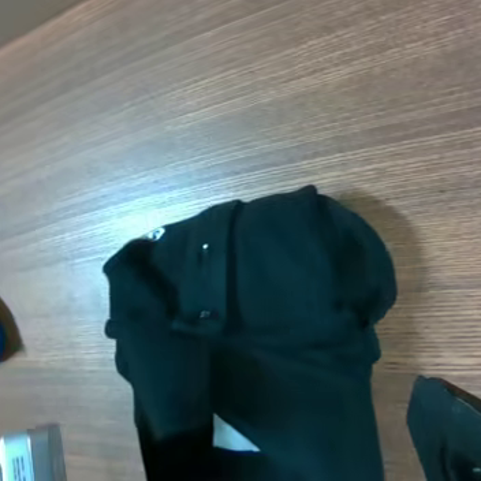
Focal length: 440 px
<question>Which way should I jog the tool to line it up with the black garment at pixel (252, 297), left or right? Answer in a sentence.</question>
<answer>Horizontally, the black garment at pixel (252, 297) is offset from the gripper to the right.</answer>
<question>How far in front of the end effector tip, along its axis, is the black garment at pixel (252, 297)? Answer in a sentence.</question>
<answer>The remaining forward travel before the fingers are even with the black garment at pixel (252, 297) is 6.7 in.</answer>
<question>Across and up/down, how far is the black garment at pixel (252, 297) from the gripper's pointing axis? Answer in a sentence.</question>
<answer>The alignment correction needed for the black garment at pixel (252, 297) in the end effector's frame is 1.1 in right and 3.3 in down.</answer>
